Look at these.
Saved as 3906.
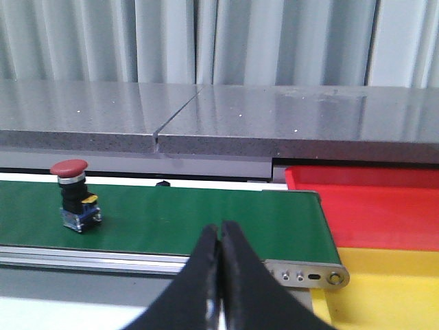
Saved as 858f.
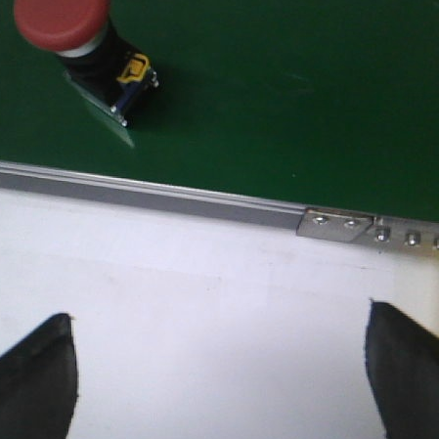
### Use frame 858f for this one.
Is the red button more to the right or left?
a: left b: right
a

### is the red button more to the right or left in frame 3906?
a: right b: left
b

